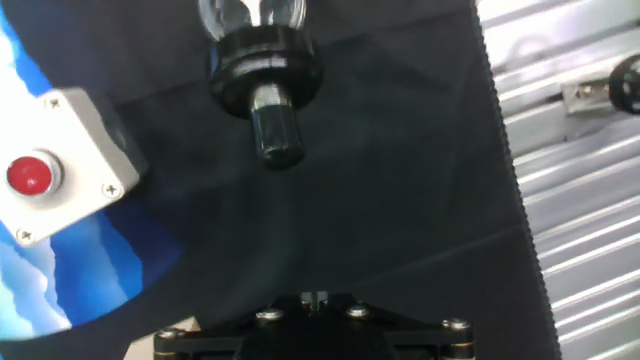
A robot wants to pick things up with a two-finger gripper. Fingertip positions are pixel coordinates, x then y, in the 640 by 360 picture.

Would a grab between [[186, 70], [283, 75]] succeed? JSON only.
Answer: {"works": false, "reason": "finger_hits_object"}

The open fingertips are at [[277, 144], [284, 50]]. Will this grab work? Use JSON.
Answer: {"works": false, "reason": "too_narrow"}

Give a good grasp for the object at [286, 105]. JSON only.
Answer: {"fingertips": [[258, 174], [278, 12]]}

